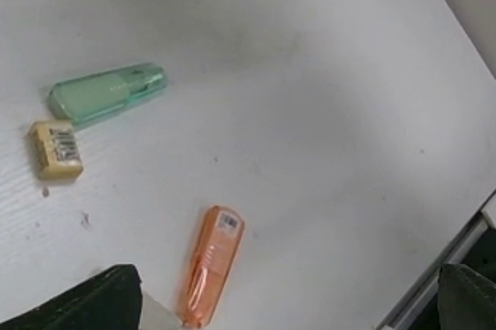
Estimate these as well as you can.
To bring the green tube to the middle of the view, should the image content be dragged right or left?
Right.
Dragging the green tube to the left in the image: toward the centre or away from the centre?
Away from the centre.
